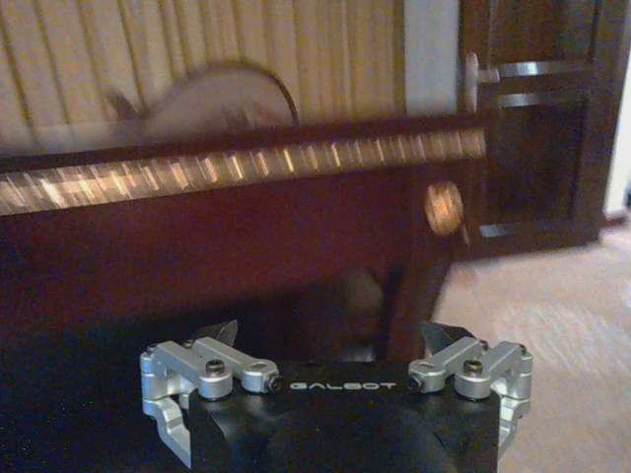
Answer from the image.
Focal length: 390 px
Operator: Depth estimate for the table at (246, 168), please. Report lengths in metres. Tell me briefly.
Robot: Roughly 0.31 metres.
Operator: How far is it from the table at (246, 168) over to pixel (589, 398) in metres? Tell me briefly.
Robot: Looks like 1.23 metres.
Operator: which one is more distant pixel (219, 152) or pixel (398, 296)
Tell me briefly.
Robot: Looks like pixel (398, 296).
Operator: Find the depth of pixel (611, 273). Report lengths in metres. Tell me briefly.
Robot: Around 1.80 metres.
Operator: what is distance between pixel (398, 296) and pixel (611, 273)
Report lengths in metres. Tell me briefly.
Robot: I'd say 1.88 metres.
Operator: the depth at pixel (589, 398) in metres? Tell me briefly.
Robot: Around 1.07 metres.
